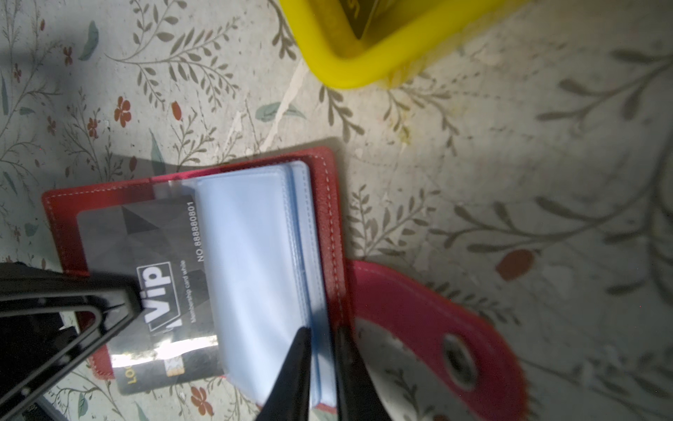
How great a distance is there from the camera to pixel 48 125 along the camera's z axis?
0.587ft

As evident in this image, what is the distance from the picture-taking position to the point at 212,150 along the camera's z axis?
0.115 meters

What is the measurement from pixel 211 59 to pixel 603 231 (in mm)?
153

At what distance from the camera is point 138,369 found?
114 mm

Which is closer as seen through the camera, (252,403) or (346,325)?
(346,325)

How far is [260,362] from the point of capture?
0.104 meters

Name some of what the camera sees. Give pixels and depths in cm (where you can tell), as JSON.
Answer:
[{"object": "yellow tray", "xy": [364, 73]}, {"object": "dark grey Vip credit card", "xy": [145, 247], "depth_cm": 10.7}, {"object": "red card holder", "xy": [330, 204], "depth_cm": 9.0}, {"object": "snap strap", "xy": [436, 328], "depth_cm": 8.1}]

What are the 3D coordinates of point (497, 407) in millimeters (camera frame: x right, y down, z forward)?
(56, 61, 77)

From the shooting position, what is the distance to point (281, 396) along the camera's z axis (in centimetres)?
6.2

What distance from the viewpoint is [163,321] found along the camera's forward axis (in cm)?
11.0

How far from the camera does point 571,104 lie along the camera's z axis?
63 mm

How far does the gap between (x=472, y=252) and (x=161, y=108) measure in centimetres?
15.8

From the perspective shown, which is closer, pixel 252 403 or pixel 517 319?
pixel 517 319

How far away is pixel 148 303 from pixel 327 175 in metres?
0.100

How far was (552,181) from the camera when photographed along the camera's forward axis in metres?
0.066

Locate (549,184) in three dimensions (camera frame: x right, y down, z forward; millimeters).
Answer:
(63, -6, 67)

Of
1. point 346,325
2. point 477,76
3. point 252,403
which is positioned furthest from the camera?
point 252,403

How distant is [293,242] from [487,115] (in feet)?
0.243
